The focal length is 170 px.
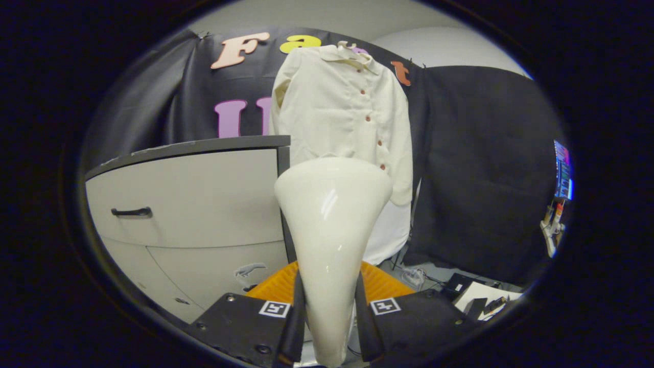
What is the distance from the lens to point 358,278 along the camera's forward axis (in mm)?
106

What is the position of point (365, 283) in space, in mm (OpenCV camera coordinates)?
(25, 75, 99)

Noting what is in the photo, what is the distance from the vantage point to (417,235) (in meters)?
1.138

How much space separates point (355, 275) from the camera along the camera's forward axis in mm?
103

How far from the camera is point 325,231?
105 millimetres

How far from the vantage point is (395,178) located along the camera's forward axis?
476 mm

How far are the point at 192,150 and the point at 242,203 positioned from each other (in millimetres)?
110

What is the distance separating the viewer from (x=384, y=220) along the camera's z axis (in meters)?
0.488

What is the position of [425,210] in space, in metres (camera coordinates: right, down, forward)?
(0.693, 0.162, 1.071)

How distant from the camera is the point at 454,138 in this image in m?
0.815

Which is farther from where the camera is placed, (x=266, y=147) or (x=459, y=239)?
(x=459, y=239)

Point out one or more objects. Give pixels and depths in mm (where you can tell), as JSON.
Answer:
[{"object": "dark handle", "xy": [141, 212]}, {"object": "glossy cream-white plastic garment steamer", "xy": [332, 225], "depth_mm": 107}, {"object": "cream long-sleeved button-front shirt", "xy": [342, 112], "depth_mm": 377}]

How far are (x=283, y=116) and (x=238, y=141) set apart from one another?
20.1cm

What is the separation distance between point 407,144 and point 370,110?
17.9cm

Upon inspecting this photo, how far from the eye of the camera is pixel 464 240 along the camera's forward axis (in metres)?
0.861

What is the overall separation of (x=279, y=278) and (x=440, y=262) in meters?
1.485

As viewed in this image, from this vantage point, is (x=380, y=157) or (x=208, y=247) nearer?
(x=208, y=247)

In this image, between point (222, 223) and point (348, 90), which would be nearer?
point (222, 223)
